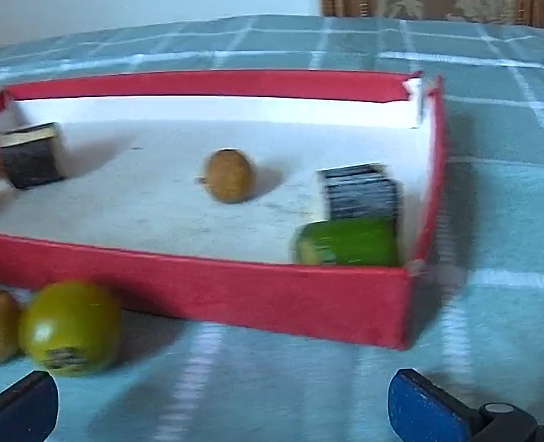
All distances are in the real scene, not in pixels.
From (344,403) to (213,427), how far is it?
42 mm

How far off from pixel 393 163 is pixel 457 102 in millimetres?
125

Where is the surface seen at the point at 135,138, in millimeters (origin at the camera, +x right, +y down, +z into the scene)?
(-87, -53, 333)

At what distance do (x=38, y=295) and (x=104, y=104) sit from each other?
0.229 meters

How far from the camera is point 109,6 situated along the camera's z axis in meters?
0.862

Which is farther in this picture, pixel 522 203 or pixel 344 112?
pixel 344 112

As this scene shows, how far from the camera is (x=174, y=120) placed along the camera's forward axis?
352 mm

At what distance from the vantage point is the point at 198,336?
188 mm

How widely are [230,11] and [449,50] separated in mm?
518

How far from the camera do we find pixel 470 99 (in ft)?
1.222

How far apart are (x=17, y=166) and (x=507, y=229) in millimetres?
258

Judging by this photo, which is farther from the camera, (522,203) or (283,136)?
(283,136)

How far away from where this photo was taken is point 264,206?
25.8cm

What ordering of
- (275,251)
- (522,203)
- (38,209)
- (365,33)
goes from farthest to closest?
1. (365,33)
2. (38,209)
3. (522,203)
4. (275,251)

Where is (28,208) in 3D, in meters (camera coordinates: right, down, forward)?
(-0.133, -0.008, 0.272)

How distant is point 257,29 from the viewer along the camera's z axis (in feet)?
1.884

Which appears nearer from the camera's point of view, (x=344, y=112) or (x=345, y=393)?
(x=345, y=393)

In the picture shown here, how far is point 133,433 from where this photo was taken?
0.152 meters

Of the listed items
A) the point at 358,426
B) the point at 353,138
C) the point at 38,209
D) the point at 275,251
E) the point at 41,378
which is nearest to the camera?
the point at 41,378

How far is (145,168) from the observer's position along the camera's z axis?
29.8 cm

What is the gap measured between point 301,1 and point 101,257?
0.823 metres

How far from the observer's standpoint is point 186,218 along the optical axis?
0.832ft

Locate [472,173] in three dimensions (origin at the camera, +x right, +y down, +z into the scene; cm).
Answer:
(11.0, -2.7, 27.8)
